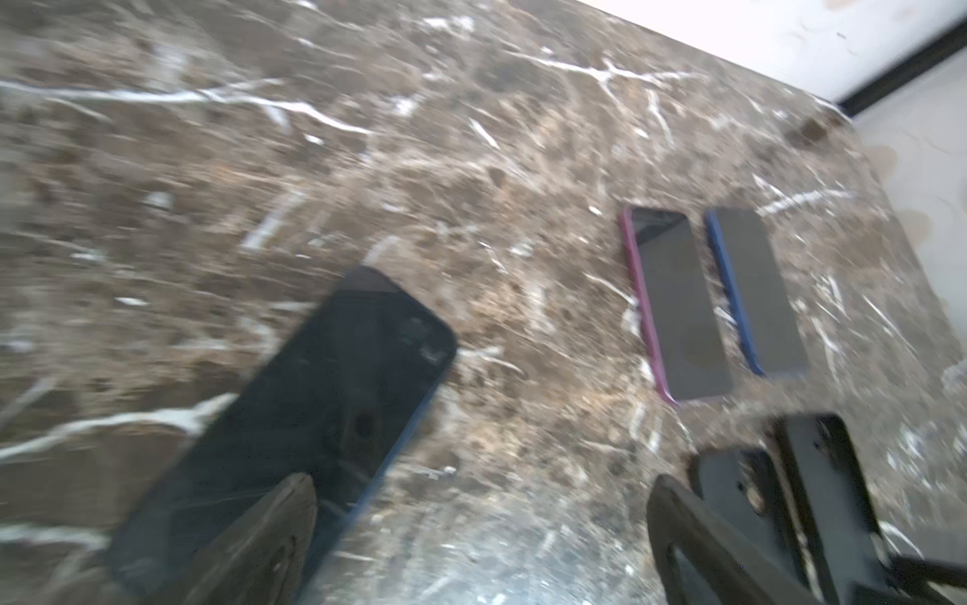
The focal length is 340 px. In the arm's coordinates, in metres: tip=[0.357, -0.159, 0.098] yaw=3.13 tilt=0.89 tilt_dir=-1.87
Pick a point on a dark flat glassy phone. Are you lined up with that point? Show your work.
Dark flat glassy phone: at (315, 408)
Spot straight below the gripper: (417, 474)
Gap right in the picture ~ -0.051 m
Gap up in the picture ~ 0.028 m
Picture right, in the arm's axes = (cos(yaw), sin(yaw)) = (cos(3.13), sin(3.13)) = (-1.000, 0.012)
Picture up, in the arm's axes = (-sin(yaw), cos(yaw)) = (-0.012, -1.000)
Move = gap right * picture right + gap up * picture up = -0.051 * (-1.000, 0.012) + 0.028 * (-0.012, -1.000) = (0.051, -0.029) m
Target = tip + move = (0.357, -0.159) + (0.051, -0.029) = (0.408, -0.188) m
Length of the move = sqrt(0.051**2 + (-0.029)**2) = 0.059 m
Lined up (within 0.02 m)? 0.059 >= 0.02, so no
